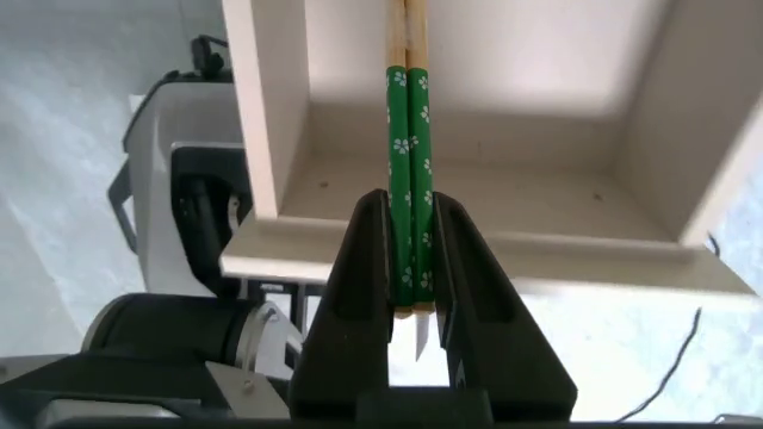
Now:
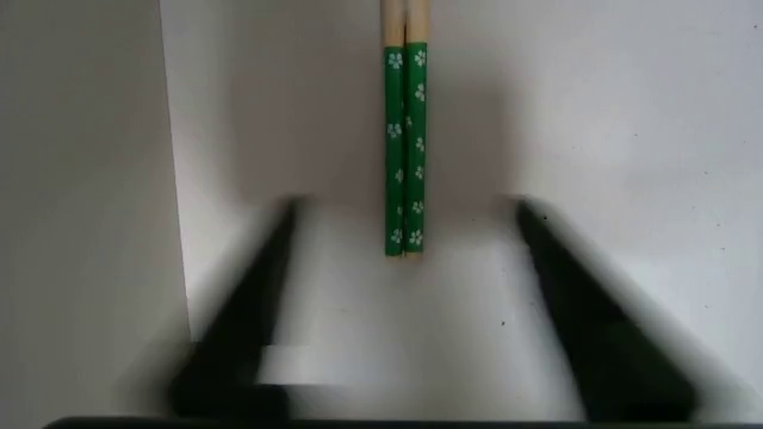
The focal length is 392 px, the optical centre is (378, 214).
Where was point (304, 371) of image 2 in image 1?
[361, 77]
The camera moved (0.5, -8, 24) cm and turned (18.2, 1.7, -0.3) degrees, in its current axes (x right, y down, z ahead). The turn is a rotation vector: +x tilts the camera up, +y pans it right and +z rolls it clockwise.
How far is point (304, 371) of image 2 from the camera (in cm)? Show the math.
In image 1: (361, 77)
Lens distortion: small
Without the rotation = (361, 77) rotated by (-18.2, -1.7, 0.3) degrees = (351, 207)
Disparity in y = 207 − 371 = -164 px
Pixels from centre = 207 − 214 = -7 px
Depth = (focal length × move down − pixels from centre × move ahead) / disparity = (392 × (-8) − (-7) × 24) / (-164) = (-3136 − (-168)) / (-164) = -2968 / (-164) = 18.1 cm
